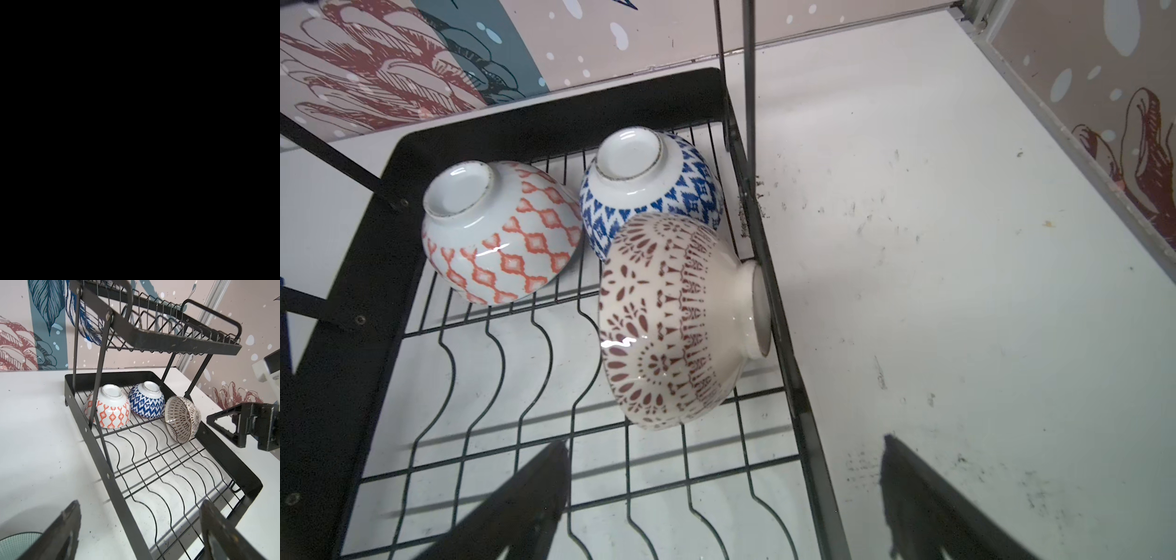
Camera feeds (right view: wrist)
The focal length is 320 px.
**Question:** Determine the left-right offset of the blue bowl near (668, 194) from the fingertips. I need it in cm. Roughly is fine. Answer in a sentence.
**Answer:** Lining my fingers up with the blue bowl near (668, 194) takes a sideways move of 4cm left.

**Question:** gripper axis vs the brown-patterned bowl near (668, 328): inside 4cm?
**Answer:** Yes

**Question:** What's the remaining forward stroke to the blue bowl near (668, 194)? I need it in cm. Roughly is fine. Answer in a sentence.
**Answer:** The blue bowl near (668, 194) lies ahead of the gripper tips, along the gripper axis, by 15cm.

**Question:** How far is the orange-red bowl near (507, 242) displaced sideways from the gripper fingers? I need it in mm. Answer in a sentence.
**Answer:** Lining my fingers up with the orange-red bowl near (507, 242) takes a sideways move of 152mm left.

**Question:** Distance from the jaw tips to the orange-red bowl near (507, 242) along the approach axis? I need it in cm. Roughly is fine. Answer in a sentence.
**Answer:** In the gripper's forward direction, the gap from the tips to the orange-red bowl near (507, 242) measures 14cm.

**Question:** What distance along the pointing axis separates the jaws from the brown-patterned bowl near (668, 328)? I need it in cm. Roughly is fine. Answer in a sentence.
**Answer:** The brown-patterned bowl near (668, 328) lies ahead of the gripper tips, along the gripper axis, by 5cm.

